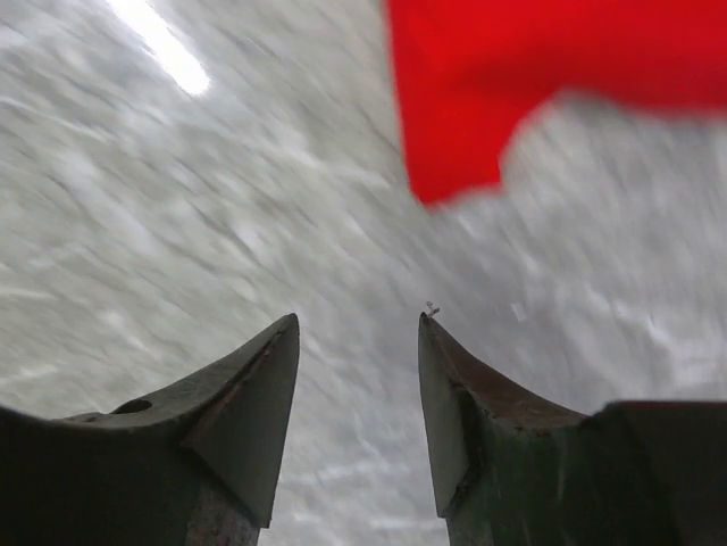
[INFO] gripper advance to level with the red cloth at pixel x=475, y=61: 0.07 m
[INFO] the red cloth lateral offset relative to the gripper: right 0.04 m
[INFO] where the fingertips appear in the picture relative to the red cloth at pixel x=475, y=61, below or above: below
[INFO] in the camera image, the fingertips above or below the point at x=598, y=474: above
